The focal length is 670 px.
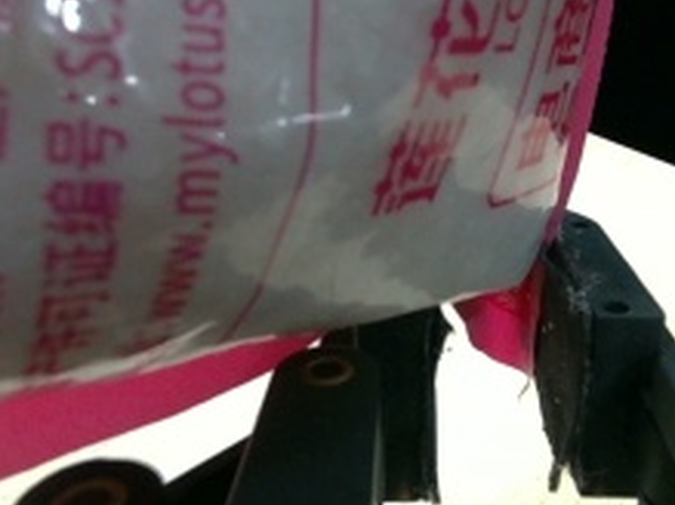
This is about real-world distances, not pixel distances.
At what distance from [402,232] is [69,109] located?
0.116 ft

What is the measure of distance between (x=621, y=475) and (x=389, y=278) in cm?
3.6

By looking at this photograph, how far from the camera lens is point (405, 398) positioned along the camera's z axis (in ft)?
0.27

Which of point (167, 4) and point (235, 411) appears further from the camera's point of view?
point (235, 411)

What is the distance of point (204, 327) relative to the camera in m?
0.07

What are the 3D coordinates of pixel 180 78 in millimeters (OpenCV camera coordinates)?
(-12, -13, 51)

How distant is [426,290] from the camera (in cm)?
8.1

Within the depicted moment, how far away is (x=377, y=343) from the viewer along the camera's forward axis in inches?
3.23

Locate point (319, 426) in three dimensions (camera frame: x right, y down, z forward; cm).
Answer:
(-0.1, 1.6, 6.5)

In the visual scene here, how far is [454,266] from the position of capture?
8.1 centimetres

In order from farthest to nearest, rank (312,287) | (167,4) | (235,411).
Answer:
1. (235,411)
2. (312,287)
3. (167,4)

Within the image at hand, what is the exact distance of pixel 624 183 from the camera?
300 millimetres

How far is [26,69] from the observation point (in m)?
0.05

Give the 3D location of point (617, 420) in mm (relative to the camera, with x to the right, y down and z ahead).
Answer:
(32, 19, 74)

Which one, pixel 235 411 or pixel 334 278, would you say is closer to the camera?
pixel 334 278

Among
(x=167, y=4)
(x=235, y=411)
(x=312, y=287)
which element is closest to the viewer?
(x=167, y=4)

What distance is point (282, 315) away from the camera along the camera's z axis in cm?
7.1

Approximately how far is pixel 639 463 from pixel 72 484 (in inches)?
2.35

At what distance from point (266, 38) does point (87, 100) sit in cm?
1.4

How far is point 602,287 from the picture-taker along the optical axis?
77mm

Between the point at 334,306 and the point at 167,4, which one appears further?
the point at 334,306
